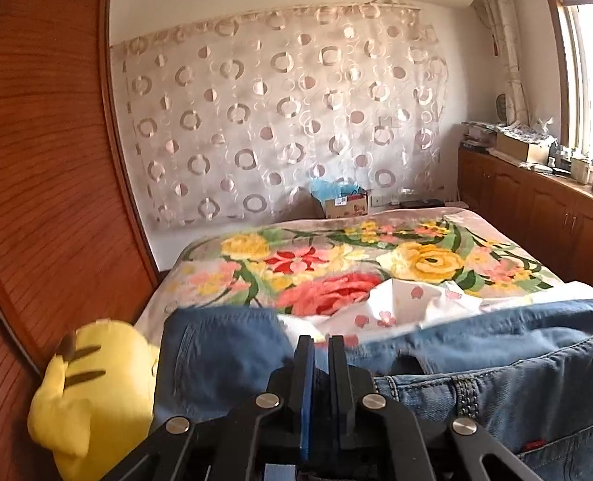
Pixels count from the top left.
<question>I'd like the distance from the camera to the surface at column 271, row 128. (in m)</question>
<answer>1.71</answer>
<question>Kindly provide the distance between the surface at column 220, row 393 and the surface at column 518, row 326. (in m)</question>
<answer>0.34</answer>
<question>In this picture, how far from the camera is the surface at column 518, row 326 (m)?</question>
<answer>0.26</answer>
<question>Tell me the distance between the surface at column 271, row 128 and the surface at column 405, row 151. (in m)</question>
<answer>0.88</answer>
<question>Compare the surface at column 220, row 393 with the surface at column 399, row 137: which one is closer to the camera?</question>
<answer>surface at column 220, row 393</answer>
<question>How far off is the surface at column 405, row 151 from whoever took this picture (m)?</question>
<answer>1.78</answer>
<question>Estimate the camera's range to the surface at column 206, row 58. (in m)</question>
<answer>1.47</answer>
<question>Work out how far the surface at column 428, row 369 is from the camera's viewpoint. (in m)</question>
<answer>0.22</answer>
